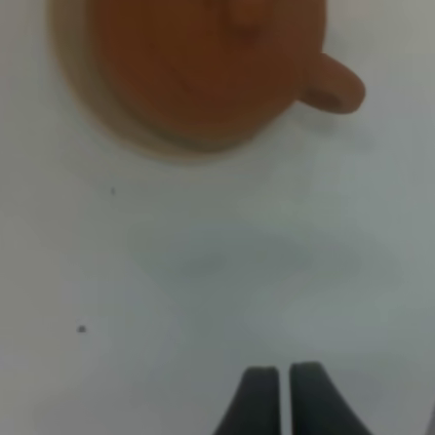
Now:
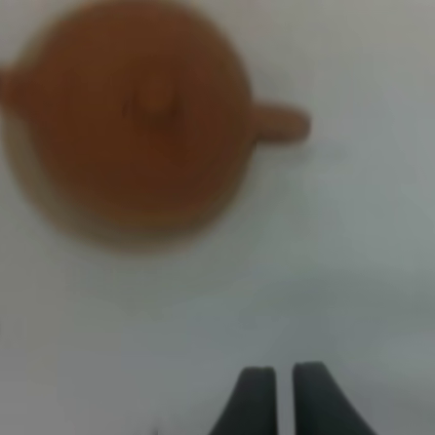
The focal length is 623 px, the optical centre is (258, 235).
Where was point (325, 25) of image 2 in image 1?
[400, 15]
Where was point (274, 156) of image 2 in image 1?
[304, 118]
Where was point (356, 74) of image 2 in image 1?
[407, 75]
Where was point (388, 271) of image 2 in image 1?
[358, 270]
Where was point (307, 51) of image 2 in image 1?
[374, 32]
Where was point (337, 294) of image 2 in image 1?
[305, 273]
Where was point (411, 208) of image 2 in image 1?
[402, 222]
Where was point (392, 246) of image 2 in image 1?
[371, 249]
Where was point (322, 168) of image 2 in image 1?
[342, 150]
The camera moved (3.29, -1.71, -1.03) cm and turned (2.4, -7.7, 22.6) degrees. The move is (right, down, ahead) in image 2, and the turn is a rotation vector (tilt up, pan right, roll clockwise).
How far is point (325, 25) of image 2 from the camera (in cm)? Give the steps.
Same point in image 1: (400, 15)
Lens distortion: small
Without the rotation = (400, 15) rotated by (-2.4, 7.7, -22.6) degrees = (392, -17)
Shift in x = 392 - 325 = 67 px
Pixels from centre = 392 - 258 = 134 px
Depth = (focal length * move right - pixels from centre * move ahead) / shift = (623 * 3.29 - 134 * (-1.03)) / 67 = (2049.67 - (-138.02)) / 67 = 2187.69 / 67 = 32.7 cm
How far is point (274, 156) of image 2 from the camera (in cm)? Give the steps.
Same point in image 1: (304, 118)
Lens distortion: small
Without the rotation = (304, 118) rotated by (-2.4, 7.7, -22.6) degrees = (342, 118)
Shift in x = 342 - 274 = 68 px
Pixels from centre = 342 - 258 = 84 px
Depth = (focal length * move right - pixels from centre * move ahead) / shift = (623 * 3.29 - 84 * (-1.03)) / 68 = (2049.67 - (-86.52)) / 68 = 2136.19 / 68 = 31.4 cm
